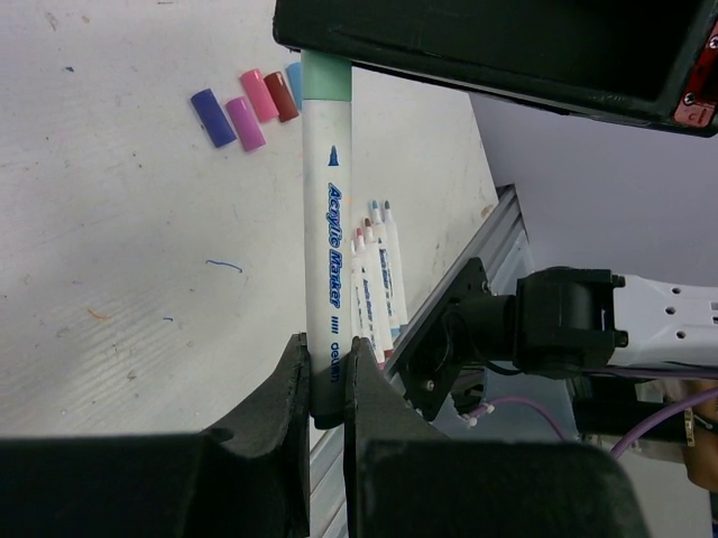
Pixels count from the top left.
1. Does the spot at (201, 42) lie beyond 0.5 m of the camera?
No.
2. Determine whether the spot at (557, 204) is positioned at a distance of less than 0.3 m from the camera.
No.
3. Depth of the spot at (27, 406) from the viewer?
0.169 m.
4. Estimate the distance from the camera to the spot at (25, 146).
0.176 m.
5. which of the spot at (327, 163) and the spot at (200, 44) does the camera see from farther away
The spot at (200, 44).
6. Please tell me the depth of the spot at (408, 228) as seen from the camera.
0.410 m.
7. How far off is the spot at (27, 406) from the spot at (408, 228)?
0.311 m.
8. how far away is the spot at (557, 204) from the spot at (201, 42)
0.532 m.
